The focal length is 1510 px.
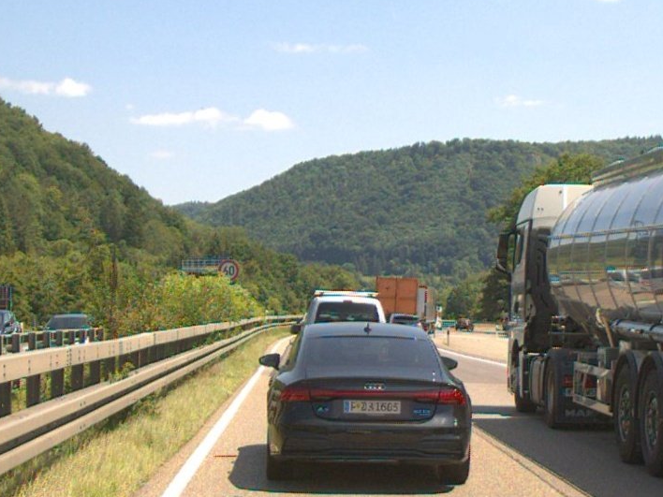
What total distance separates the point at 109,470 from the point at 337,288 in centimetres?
1586

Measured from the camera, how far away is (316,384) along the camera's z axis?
41.9 feet

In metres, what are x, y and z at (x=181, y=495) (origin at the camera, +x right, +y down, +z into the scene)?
(-1.23, 1.93, 12.35)

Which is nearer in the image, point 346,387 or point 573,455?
point 346,387

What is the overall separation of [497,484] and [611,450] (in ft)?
12.9

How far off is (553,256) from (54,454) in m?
11.2

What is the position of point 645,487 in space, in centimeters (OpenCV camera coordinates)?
(282, 204, 1351)

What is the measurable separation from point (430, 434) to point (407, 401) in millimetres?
365

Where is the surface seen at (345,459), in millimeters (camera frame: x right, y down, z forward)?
(116, 1714, 12844)

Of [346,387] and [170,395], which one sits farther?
[170,395]

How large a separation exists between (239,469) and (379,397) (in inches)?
88.3

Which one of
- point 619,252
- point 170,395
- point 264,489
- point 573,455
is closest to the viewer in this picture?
point 264,489

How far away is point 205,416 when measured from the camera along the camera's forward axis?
20.6m

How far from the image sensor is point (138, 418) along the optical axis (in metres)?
17.2

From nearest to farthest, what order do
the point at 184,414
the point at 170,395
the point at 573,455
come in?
the point at 573,455, the point at 184,414, the point at 170,395

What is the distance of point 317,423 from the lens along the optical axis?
501 inches

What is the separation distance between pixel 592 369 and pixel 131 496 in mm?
9549

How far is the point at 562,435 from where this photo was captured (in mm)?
19009

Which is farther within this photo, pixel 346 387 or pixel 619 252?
pixel 619 252

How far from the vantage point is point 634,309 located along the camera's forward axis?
58.3 ft

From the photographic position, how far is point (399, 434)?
12.7 metres

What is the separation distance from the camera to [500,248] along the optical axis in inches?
1003

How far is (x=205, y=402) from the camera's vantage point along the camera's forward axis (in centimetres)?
2297
